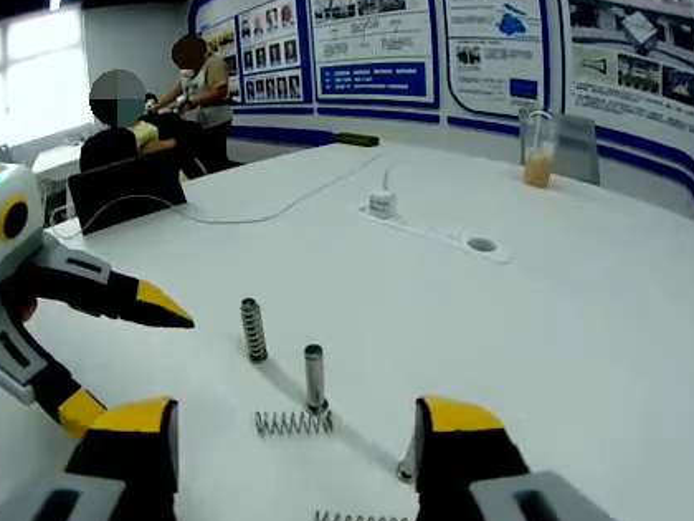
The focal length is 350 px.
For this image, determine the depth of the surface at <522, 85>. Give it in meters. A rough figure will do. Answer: about 1.7 m
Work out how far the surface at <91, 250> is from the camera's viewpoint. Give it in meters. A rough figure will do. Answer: about 0.5 m
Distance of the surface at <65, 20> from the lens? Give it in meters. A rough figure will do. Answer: about 2.4 m
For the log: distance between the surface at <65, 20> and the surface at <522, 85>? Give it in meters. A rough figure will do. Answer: about 5.0 m
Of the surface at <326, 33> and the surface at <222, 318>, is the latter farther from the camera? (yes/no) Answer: no
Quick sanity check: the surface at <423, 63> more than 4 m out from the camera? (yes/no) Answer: no
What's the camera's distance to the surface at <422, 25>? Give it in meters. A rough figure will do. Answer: about 1.9 m
